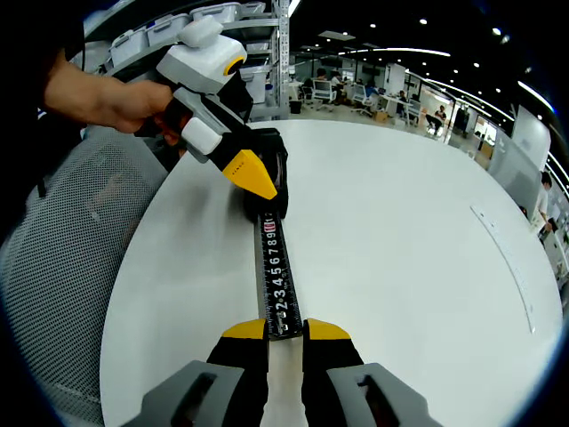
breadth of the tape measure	22 millimetres.
